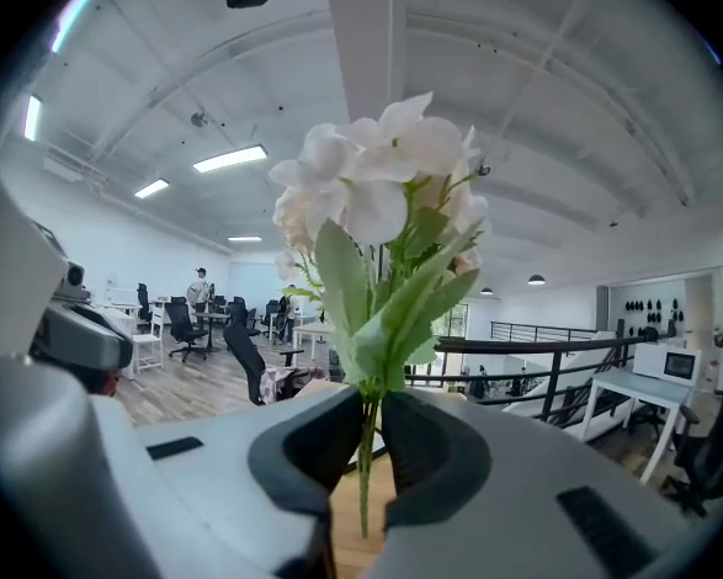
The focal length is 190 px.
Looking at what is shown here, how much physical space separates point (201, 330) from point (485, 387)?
381.85 inches

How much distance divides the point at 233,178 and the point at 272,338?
13.571ft

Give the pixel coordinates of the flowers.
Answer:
(373, 191)

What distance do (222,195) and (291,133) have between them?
2.943 meters

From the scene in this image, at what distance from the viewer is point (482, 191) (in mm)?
3076

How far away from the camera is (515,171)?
7.573ft

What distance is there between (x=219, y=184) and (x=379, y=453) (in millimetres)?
5355

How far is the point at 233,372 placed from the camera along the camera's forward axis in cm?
239.2

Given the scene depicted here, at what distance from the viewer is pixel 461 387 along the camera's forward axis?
22.185 ft

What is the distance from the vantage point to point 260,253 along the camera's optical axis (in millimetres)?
5647

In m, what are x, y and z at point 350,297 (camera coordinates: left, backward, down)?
(0.006, -0.100, 0.004)

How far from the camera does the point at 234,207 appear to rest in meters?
4.535

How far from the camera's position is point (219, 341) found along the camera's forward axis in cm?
372.3

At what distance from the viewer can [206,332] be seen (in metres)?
2.736

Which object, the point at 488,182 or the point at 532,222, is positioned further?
the point at 532,222

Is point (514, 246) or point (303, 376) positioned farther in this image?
point (514, 246)

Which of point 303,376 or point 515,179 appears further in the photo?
point 515,179

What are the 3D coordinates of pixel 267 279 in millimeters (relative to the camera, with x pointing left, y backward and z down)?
(2965, -5580, -342)
